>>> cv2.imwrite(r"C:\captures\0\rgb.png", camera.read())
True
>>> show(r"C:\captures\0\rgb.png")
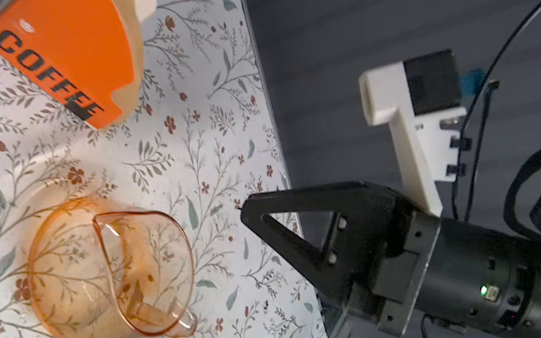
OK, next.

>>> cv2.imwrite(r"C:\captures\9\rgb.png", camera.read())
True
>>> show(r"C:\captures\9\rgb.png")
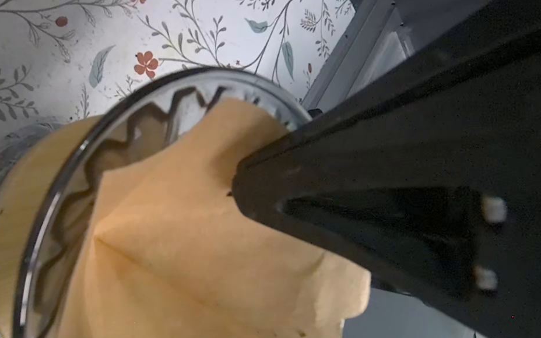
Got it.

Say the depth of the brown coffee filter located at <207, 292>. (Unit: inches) 5.5 inches from the camera.
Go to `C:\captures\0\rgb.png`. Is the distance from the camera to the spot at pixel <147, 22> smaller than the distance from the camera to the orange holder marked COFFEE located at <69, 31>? No.
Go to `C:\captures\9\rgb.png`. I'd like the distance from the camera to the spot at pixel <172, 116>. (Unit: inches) Roughly 3.8 inches.
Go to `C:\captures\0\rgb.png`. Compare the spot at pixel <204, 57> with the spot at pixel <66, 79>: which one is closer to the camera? The spot at pixel <66, 79>, by the look of it.
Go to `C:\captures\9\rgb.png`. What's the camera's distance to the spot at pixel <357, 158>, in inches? I'd estimate 3.9 inches.
